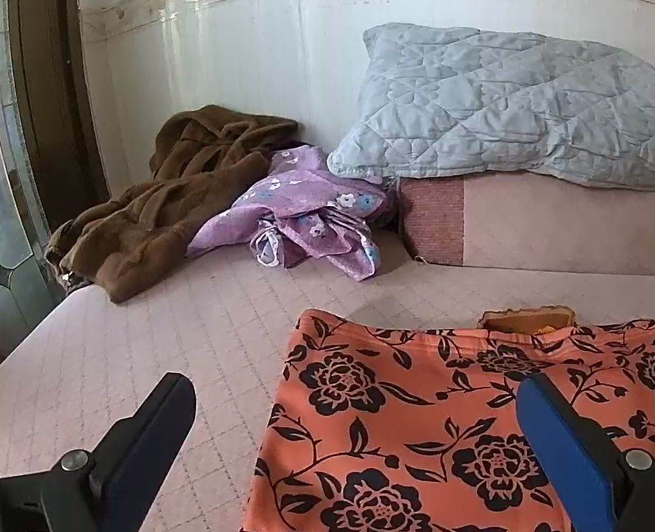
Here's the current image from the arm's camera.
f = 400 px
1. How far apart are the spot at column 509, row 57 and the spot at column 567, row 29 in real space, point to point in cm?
26.1 centimeters.
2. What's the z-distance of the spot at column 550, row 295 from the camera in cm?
49.6 centimeters.
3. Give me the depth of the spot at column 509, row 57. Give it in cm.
55.0 centimeters.
